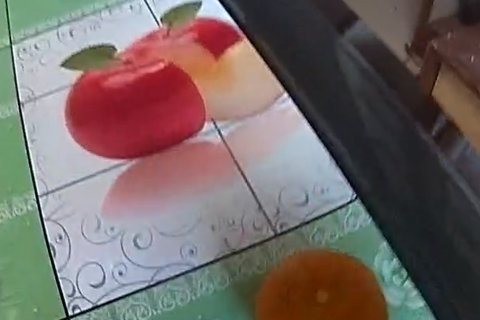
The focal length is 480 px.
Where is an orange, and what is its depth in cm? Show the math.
Location: (319, 304)
Edges: (255, 313), (387, 313)
Size in the image = 387 − 255 = 132 px
True size ≈ 3.2 cm
Depth = focal length × true size ÷ size in the image = 480 × 3.2 ÷ 132 = 11.6 cm
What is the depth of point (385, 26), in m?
1.322
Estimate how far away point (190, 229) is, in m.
0.148
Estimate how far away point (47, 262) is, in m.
0.144
